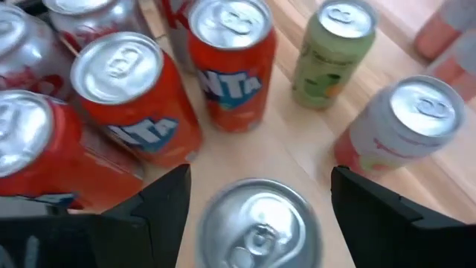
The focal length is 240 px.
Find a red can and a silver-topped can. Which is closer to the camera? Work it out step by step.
Red can: at (124, 74), depth: about 15.0 cm
Silver-topped can: at (409, 122), depth: about 17.9 cm
Comparison: 15.0 < 17.9
Closer: red can
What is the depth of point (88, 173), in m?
0.164
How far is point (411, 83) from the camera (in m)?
0.199
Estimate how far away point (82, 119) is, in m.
0.157
